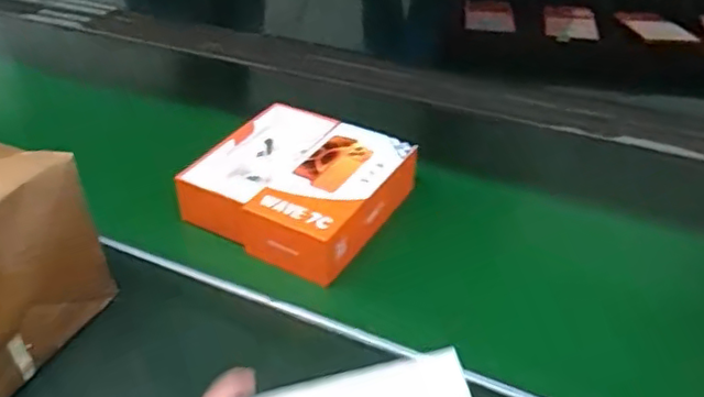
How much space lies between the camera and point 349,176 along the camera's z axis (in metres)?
0.658

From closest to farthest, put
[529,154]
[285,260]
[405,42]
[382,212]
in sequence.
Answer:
[285,260], [382,212], [529,154], [405,42]

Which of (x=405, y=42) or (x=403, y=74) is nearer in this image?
(x=403, y=74)

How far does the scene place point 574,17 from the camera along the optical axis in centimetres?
104.5

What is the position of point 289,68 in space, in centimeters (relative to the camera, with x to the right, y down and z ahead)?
(-9.3, -19.3, 98.8)

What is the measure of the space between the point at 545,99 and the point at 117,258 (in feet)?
2.026

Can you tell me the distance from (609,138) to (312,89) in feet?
1.307

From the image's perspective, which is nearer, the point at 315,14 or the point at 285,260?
the point at 285,260

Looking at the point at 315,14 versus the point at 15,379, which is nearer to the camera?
the point at 15,379

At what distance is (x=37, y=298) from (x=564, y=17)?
862mm

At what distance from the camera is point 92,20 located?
1.103 meters

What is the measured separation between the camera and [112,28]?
1.073 m

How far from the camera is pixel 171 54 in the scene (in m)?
1.027

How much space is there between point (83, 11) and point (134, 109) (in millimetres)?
235

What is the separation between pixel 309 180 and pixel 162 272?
166 mm

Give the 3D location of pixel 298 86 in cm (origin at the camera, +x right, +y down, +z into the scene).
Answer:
(-7.9, -16.5, 97.6)

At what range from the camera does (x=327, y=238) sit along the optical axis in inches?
22.95

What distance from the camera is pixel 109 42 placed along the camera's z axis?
1070mm

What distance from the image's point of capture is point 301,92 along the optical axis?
3.181 ft

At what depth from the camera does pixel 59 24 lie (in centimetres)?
110.6

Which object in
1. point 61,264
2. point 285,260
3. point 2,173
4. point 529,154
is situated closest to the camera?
point 2,173

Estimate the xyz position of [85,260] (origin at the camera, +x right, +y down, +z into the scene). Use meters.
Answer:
(-0.221, 0.051, 0.538)

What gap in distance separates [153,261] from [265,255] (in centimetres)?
11.1
